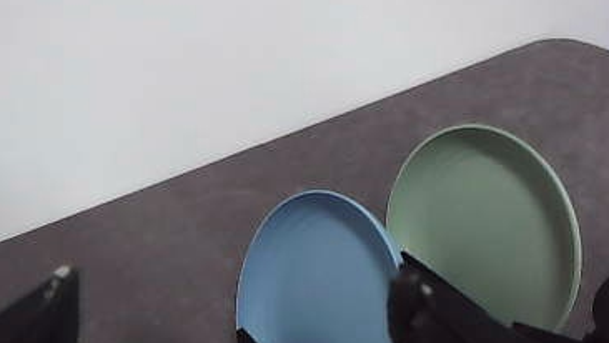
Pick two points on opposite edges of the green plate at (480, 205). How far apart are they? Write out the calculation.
True size ≈ 17.6 cm
Edges: (409, 155), (578, 280)
Size in the image = √((578 − 409)² + (280 − 155)²) = 210 px
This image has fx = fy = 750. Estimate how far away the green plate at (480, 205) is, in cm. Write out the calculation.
Distance = focal length × true size / size in the image = 750 × 17.6 / 210 = 62.9 cm
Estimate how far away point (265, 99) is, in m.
0.979
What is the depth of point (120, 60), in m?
0.859
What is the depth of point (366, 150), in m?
0.954
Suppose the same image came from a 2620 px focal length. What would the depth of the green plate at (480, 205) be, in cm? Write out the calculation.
Distance = focal length × true size / size in the image = 2620 × 17.6 / 210 = 219.6 cm
